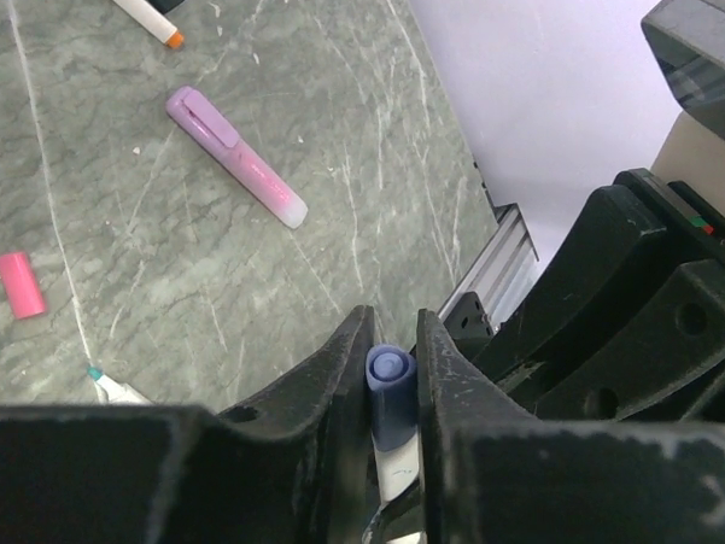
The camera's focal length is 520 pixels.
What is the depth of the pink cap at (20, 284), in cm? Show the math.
True span ≈ 3.0 cm
Endpoints: (9, 254), (31, 315)
Apparent span = √((31 - 9)² + (315 - 254)²) = 65 px
Depth = focal length · true span / apparent span = 520 · 3.0 / 65 = 24.0 cm
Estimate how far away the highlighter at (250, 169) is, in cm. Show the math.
True span ≈ 11.7 cm
Endpoints: (174, 93), (302, 221)
Apparent span = √((302 - 174)² + (221 - 93)²) = 181 px
Depth = focal length · true span / apparent span = 520 · 11.7 / 181 = 33.6 cm
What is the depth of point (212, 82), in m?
0.35
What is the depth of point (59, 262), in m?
0.26
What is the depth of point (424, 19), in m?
0.63
